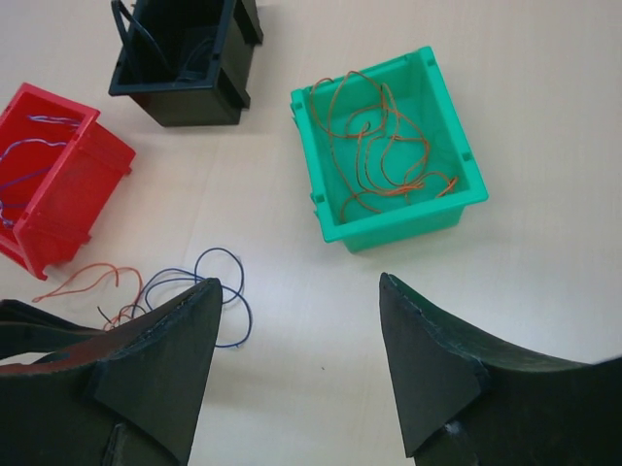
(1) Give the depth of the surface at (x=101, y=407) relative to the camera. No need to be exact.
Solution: 65 mm
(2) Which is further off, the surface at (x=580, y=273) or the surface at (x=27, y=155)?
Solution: The surface at (x=27, y=155)
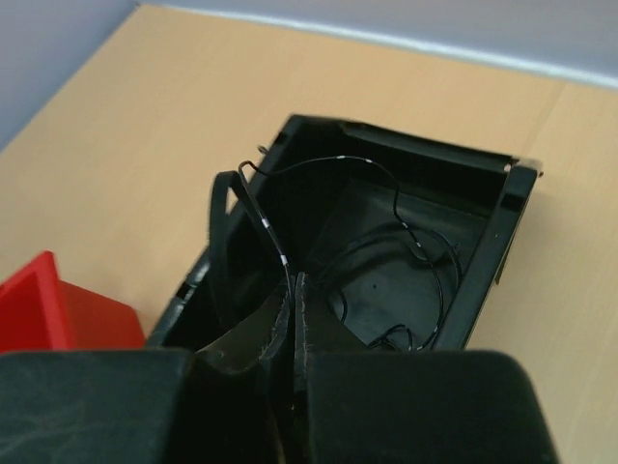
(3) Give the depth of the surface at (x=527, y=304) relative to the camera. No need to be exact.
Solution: 194 mm
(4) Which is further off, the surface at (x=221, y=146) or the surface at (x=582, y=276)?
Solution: The surface at (x=221, y=146)
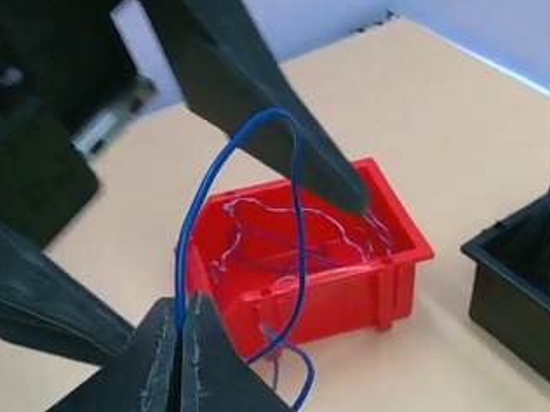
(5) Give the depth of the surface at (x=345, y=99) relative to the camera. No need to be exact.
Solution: 784 mm
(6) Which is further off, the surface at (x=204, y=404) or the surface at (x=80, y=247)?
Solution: The surface at (x=80, y=247)
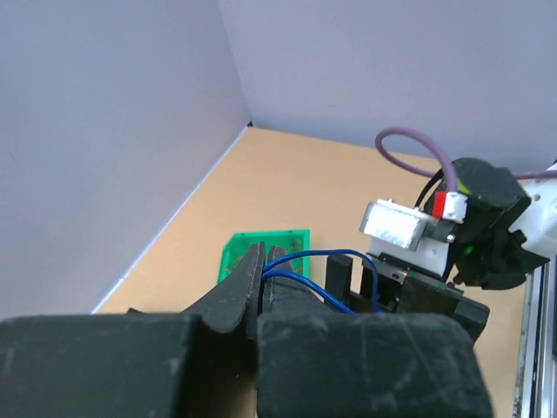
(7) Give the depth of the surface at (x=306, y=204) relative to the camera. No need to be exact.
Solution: 757 mm
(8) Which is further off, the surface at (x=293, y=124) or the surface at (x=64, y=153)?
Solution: The surface at (x=293, y=124)
